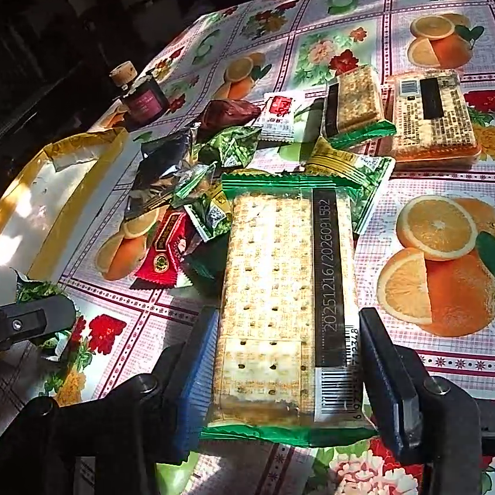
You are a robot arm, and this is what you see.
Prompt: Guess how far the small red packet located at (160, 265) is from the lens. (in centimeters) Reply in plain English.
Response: The small red packet located at (160, 265) appears at a camera distance of 23.9 cm.

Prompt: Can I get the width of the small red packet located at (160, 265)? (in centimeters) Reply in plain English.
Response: The real-world width of the small red packet located at (160, 265) is close to 2.6 cm.

